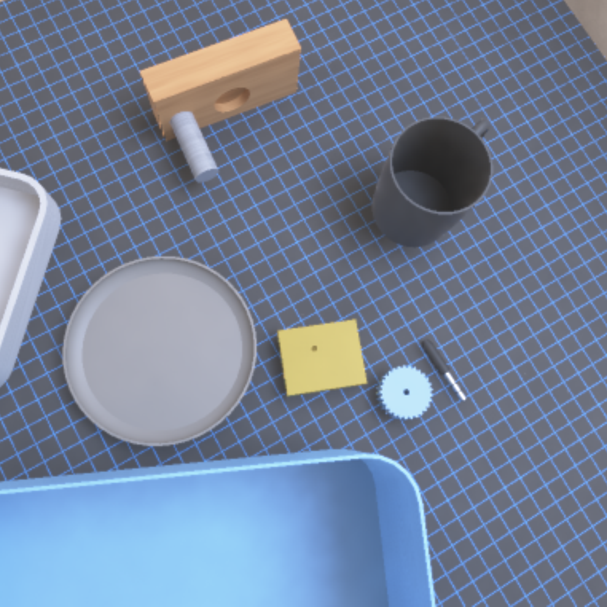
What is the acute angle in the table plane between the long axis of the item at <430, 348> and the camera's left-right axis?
~58°

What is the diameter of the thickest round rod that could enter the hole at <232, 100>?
~0.036 m

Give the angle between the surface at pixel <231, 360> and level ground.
~0°

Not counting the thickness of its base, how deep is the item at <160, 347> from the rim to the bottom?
~0.012 m

